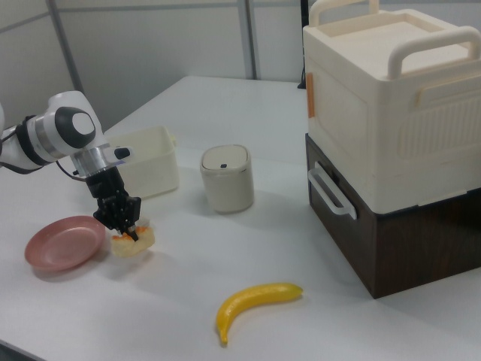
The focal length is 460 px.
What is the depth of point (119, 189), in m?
1.02
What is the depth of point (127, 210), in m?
1.05
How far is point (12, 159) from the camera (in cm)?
89.4
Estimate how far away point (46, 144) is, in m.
0.89
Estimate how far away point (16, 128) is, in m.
0.91
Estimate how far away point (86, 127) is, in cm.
93.1
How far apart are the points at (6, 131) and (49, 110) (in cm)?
9.4
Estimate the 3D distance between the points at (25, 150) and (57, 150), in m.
0.06
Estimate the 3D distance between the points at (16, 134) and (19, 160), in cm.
5.0
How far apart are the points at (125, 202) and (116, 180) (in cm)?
5.4
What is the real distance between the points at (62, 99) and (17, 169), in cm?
16.9
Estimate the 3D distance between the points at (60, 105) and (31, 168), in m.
0.14
